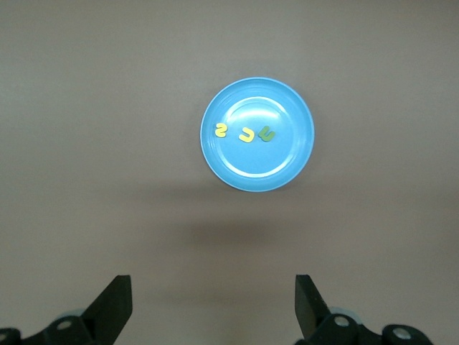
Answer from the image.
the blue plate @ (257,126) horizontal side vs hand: right
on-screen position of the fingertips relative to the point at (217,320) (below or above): above
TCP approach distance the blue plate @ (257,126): 34.4 cm
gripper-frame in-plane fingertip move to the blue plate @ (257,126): right: 5.5 cm, up: 12.1 cm
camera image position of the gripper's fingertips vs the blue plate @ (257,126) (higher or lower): lower
